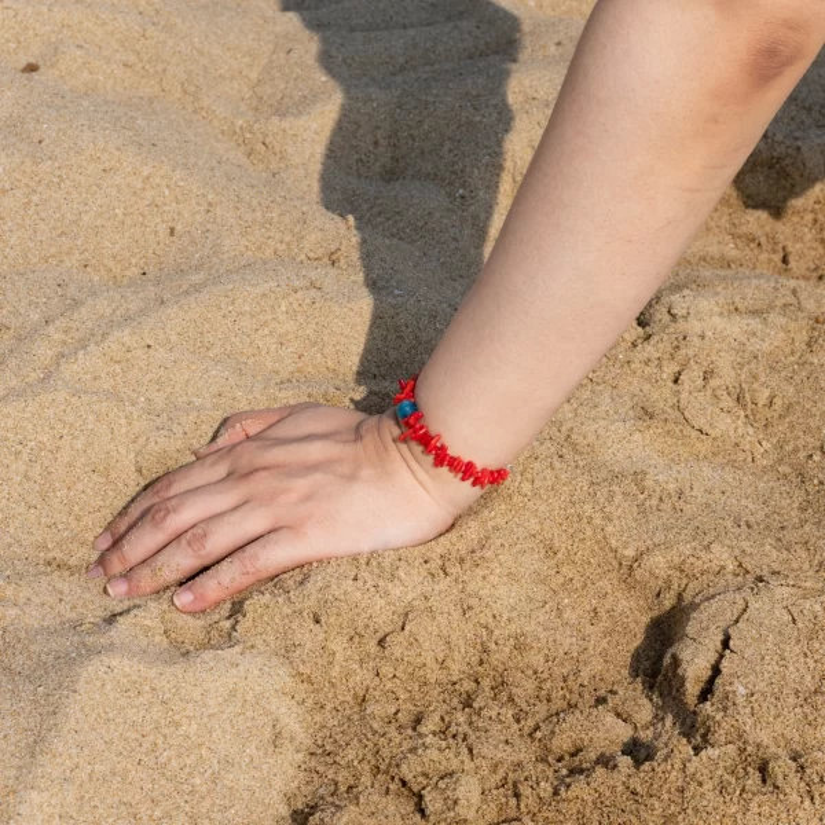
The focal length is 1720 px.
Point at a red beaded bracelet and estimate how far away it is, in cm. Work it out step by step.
Location: (436, 442)
Edge pixels: (393, 399), (486, 486)
Size in the image = √((486 - 393)² + (486 - 399)²) = 127 px
Actual size ≈ 5.4 cm
Distance = focal length · actual size / size in the image = 1720 · 5.4 / 127 = 73.1 cm
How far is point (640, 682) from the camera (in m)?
0.706
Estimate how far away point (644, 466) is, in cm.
79.4
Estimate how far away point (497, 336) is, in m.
0.694
